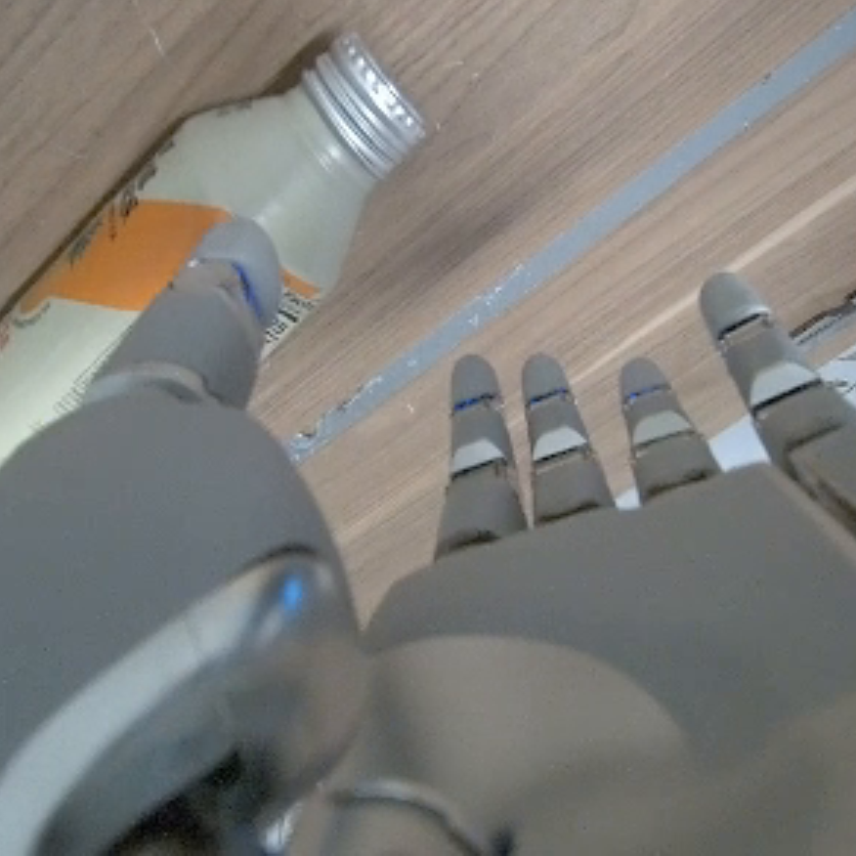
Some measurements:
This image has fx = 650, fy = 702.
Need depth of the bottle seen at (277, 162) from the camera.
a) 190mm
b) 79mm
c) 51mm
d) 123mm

a)

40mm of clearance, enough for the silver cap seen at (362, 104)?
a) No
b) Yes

b)

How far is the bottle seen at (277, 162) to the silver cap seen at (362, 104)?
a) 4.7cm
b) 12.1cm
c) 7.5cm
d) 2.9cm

d)

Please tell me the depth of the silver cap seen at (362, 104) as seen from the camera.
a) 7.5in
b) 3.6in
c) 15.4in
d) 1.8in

a)

